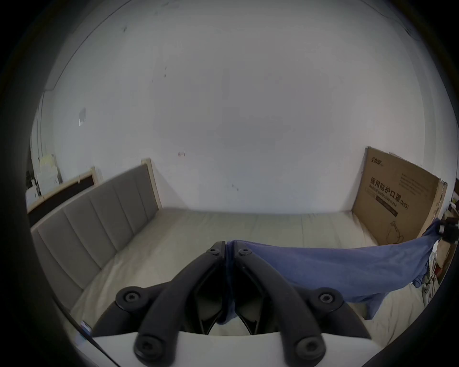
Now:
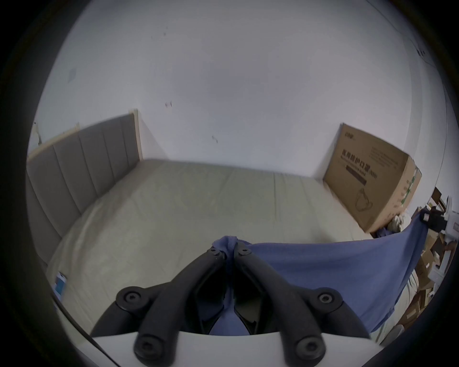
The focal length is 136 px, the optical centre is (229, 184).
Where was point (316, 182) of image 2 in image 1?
[345, 216]
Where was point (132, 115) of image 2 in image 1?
[145, 165]
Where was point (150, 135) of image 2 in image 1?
[167, 184]
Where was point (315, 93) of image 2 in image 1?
[336, 120]
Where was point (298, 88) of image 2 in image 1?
[318, 118]
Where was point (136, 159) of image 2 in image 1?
[154, 209]
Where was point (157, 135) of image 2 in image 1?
[174, 184]
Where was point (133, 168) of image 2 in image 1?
[152, 219]
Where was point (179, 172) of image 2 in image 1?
[199, 226]
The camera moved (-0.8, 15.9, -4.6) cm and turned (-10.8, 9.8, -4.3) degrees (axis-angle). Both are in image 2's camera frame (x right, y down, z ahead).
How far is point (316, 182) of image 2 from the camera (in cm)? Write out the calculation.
In image 1: (345, 216)
Lens distortion: too large to triangulate
Estimated depth: about 90.7 cm
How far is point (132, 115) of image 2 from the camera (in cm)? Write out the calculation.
In image 1: (145, 165)
Lens distortion: too large to triangulate
Estimated depth: about 69.5 cm
